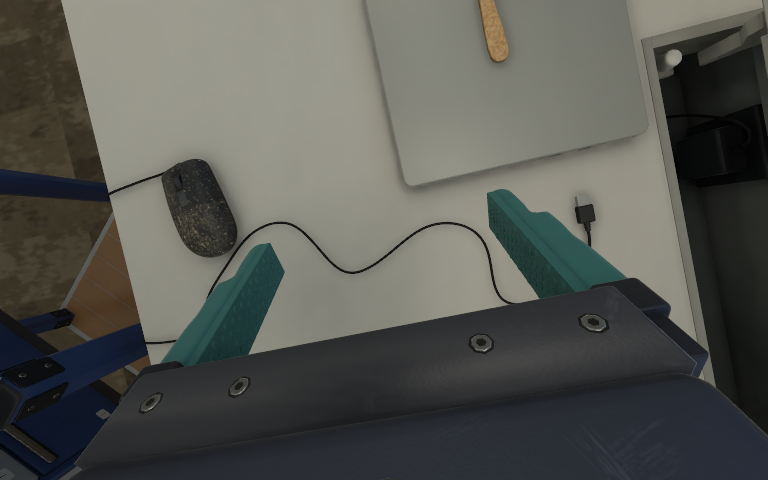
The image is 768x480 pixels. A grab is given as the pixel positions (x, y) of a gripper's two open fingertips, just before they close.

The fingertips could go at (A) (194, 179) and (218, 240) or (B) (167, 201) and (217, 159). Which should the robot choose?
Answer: B

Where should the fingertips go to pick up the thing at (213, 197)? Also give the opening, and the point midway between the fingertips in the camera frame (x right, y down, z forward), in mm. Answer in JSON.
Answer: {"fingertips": [[195, 257], [237, 195]], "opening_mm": 89, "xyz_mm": [-192, -15, 340]}

